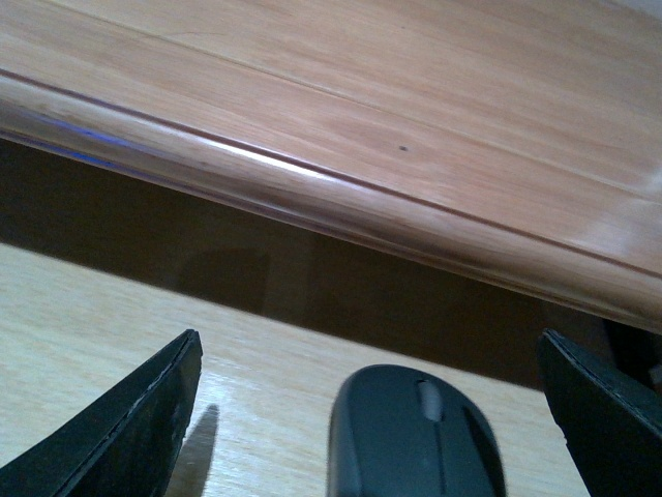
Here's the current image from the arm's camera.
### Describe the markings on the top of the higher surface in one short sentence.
It has a streaky wood grain with a small dark spot near the front edge.

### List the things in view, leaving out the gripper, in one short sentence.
There is a dark computer mouse on a pale wooden surface, with a glossy wooden board with a rounded edge beyond it.

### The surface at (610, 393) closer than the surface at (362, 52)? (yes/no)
yes

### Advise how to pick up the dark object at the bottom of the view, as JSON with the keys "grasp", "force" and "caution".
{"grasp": "close the fingers on its left and right sides", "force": "gentle but firm", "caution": "avoid pressing on the buttons or scroll wheel"}

